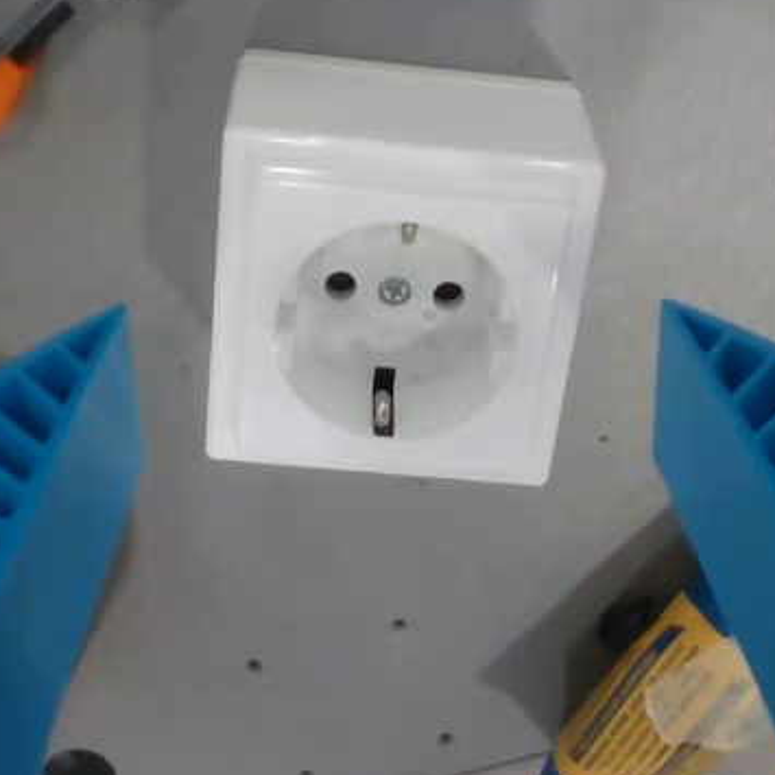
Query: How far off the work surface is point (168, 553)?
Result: Approximately 0.000 m
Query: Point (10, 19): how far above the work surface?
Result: Approximately 0.017 m
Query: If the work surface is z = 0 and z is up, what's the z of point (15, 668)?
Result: Approximately 0.155 m
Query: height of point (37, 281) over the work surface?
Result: Approximately 0.000 m
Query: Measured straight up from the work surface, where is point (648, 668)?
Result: Approximately 0.024 m
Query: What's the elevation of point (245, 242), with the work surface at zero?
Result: Approximately 0.046 m
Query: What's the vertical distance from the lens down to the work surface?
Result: Approximately 0.243 m
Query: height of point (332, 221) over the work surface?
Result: Approximately 0.047 m
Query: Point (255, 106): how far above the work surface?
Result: Approximately 0.033 m
